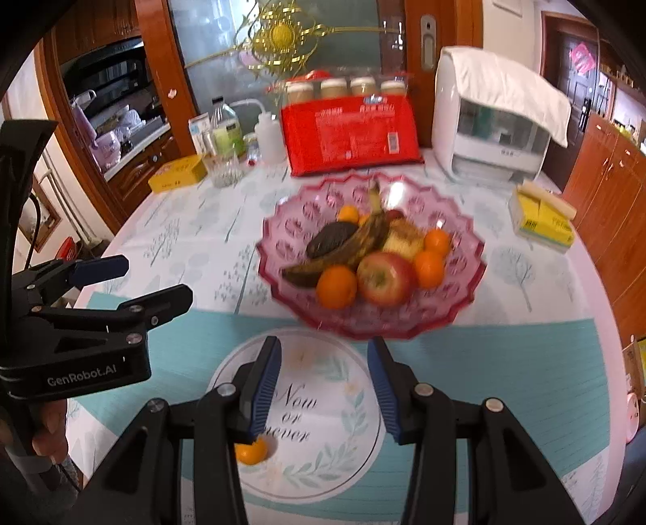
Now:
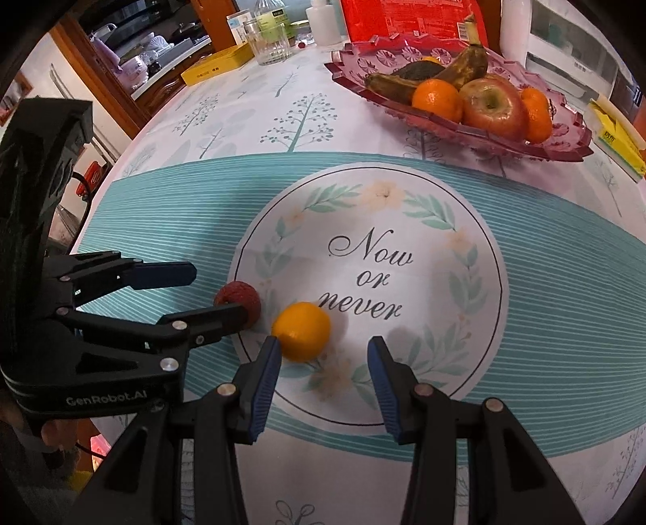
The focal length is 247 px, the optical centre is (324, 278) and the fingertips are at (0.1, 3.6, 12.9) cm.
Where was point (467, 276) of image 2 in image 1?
[354, 413]
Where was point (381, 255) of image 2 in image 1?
[296, 402]
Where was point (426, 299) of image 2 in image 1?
[325, 428]
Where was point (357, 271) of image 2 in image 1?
[282, 413]
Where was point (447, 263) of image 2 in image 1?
[341, 405]
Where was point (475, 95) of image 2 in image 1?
[367, 275]
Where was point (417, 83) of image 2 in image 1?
[322, 267]
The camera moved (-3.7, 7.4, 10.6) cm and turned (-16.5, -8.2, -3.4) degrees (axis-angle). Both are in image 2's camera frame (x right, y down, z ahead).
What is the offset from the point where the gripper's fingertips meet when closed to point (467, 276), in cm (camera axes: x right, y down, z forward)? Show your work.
In image 1: (354, 413)
Lens distortion: too large to triangulate
Depth by eye ≈ 14.7 cm
Right of the camera ≈ 9.7 cm
Down from the camera ≈ -0.1 cm
Offset = (right, down, depth) - fingertips = (9.7, -0.1, 14.7) - (0.1, 3.6, 12.9) = (9.6, -3.7, 1.8) cm
Between the fingers? no
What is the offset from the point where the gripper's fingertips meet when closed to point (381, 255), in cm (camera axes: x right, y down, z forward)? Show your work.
In image 1: (296, 402)
Lens distortion: too large to triangulate
Depth by eye ≈ 16.5 cm
Right of the camera = (x - centre x) × depth / focal length = (381 - 324) × 16.5 / 247 = 3.8 cm
Down from the camera = (y - centre y) × depth / focal length = (255 - 278) × 16.5 / 247 = -1.5 cm
Offset = (right, down, depth) - fingertips = (3.8, -1.5, 16.5) - (0.1, 3.6, 12.9) = (3.7, -5.1, 3.6) cm
Between the fingers? no
